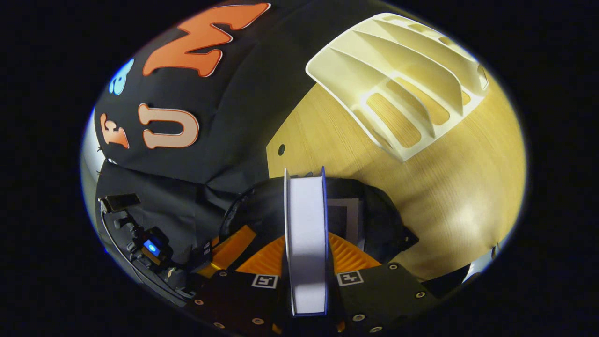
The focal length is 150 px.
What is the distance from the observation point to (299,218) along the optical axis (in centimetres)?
11.9

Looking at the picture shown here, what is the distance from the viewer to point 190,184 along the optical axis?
835 mm

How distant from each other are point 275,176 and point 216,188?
0.578 metres

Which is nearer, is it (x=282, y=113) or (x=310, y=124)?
(x=310, y=124)

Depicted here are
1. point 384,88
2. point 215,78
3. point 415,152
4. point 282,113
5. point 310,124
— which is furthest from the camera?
point 282,113

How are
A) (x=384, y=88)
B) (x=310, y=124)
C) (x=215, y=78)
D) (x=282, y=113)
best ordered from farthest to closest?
(x=282, y=113) → (x=310, y=124) → (x=215, y=78) → (x=384, y=88)

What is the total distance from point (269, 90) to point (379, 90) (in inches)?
14.58

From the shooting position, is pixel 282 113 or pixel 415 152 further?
pixel 282 113

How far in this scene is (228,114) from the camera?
0.502m

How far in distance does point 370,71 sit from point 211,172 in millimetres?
999

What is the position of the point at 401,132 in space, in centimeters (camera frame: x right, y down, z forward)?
(20.5, -9.2, 24.3)

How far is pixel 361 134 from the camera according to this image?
1.093ft

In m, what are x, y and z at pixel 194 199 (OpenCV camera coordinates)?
(-0.708, 0.205, 0.807)

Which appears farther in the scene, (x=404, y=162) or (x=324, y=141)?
(x=324, y=141)

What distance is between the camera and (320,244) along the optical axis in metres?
0.109

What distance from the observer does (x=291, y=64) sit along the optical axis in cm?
37.1

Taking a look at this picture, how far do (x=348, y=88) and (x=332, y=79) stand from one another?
0.166ft

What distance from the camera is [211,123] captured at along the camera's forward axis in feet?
1.660

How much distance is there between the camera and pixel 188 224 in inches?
28.17

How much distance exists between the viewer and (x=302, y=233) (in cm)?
11.4

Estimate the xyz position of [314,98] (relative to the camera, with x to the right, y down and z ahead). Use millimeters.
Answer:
(54, -313, 499)

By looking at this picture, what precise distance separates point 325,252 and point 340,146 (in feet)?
1.087

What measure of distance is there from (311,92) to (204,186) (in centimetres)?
95.8
